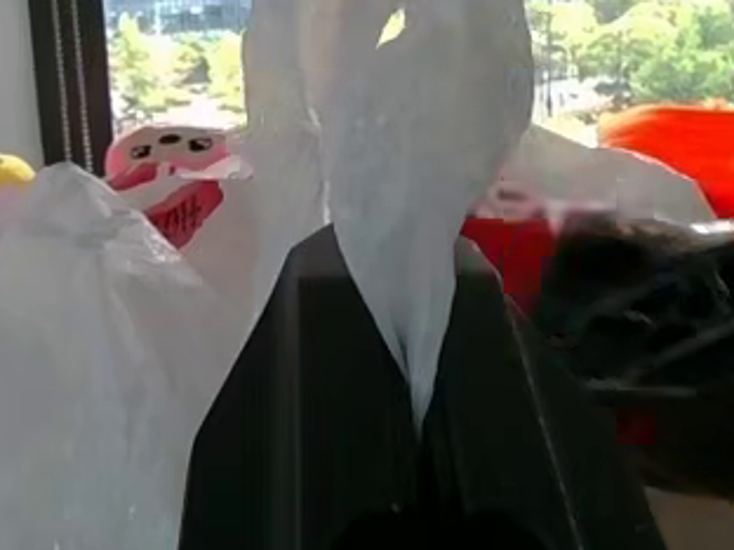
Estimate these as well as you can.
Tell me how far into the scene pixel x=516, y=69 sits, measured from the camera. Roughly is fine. about 0.09 metres
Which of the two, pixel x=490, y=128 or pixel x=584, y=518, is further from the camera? pixel x=490, y=128
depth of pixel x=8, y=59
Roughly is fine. about 0.78 metres
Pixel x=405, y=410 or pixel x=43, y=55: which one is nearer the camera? pixel x=405, y=410
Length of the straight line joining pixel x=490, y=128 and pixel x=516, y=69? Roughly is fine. about 0.01 metres
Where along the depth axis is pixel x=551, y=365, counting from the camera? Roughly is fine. about 0.07 metres
